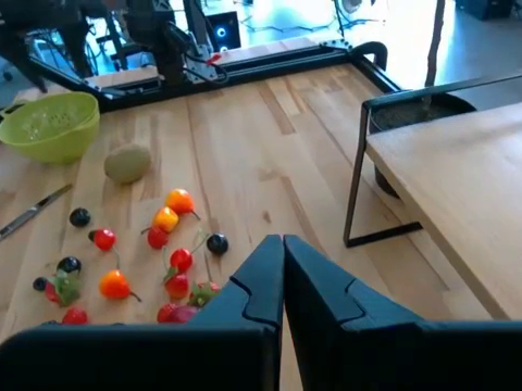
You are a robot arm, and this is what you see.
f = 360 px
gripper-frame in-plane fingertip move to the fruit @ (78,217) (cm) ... 23.7 left; 13.3 down
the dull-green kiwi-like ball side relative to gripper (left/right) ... left
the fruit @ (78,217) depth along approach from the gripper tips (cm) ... 31.9
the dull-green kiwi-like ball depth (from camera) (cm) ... 49.9
